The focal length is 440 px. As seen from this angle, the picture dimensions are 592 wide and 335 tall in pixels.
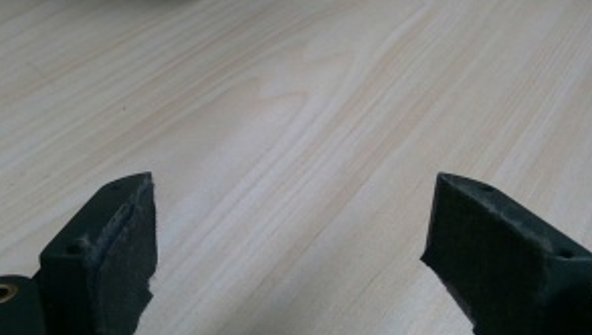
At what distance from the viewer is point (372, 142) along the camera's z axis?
0.201m

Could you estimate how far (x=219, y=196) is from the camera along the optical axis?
0.560ft

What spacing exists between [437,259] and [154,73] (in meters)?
0.152

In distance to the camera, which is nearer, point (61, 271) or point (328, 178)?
point (61, 271)

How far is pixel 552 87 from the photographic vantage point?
246 millimetres

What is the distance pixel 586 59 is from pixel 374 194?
17.2 cm

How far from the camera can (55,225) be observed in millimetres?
151

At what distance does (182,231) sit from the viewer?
0.160m

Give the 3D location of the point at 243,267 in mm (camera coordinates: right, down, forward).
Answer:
(-19, 36, 157)

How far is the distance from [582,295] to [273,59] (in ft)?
0.571

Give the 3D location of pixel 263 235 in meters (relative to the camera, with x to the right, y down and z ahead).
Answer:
(-0.013, 0.026, 0.165)

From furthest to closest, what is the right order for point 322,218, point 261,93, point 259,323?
point 261,93 > point 322,218 > point 259,323

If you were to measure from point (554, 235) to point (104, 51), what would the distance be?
19.5 centimetres

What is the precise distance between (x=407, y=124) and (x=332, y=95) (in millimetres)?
37

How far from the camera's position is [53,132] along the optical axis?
0.565ft

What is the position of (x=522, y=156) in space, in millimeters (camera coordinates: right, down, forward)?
(104, -5, 213)

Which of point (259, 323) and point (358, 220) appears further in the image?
point (358, 220)

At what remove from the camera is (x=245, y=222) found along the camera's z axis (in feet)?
0.547

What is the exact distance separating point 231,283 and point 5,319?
3.91 inches

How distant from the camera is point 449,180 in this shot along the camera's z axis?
3.82 inches

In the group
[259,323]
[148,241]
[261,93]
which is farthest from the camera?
[261,93]

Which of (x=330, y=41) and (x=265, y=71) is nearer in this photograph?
(x=265, y=71)

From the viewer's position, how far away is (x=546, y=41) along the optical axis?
270 millimetres
